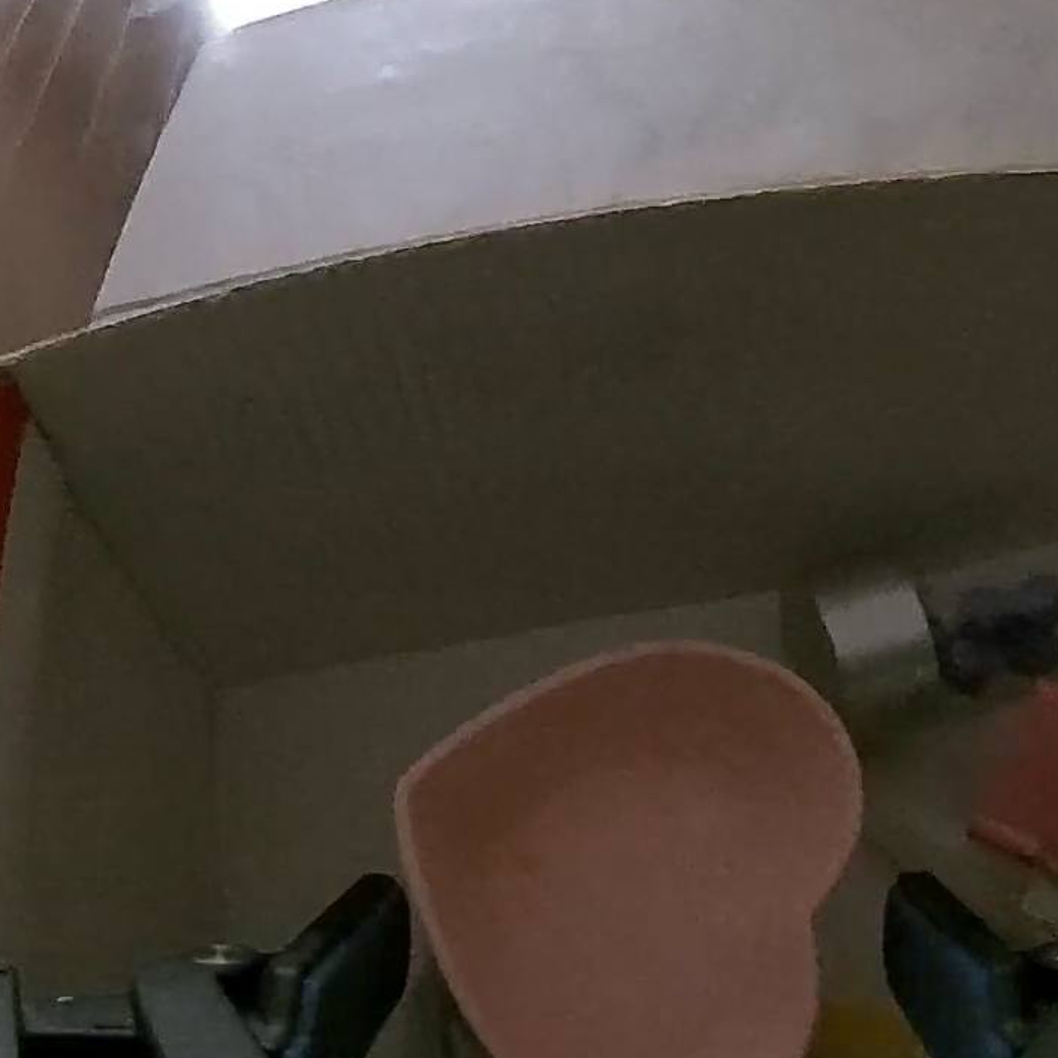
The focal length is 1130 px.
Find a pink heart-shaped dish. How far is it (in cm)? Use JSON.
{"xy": [630, 889], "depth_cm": 15.5}
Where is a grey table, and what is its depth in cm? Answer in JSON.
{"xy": [810, 68], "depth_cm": 35.3}
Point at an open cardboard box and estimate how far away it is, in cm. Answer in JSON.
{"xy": [660, 382], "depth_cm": 19.2}
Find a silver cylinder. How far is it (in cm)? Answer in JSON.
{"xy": [877, 644], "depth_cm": 20.5}
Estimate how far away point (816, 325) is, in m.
0.188
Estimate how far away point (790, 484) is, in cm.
22.0
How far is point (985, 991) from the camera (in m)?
0.114
